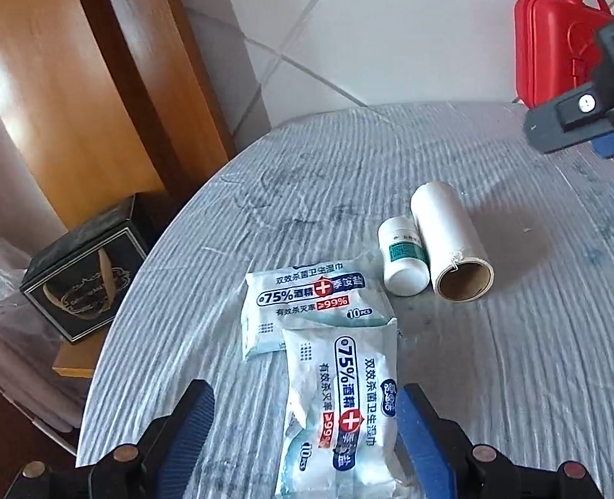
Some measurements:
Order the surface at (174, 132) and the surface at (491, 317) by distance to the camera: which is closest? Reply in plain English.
Pretty sure it's the surface at (491, 317).
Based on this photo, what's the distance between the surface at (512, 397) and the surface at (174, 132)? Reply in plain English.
Close to 600 mm.
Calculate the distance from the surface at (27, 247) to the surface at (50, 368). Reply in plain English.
417 mm
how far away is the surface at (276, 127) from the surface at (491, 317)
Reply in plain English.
My estimate is 512 mm.
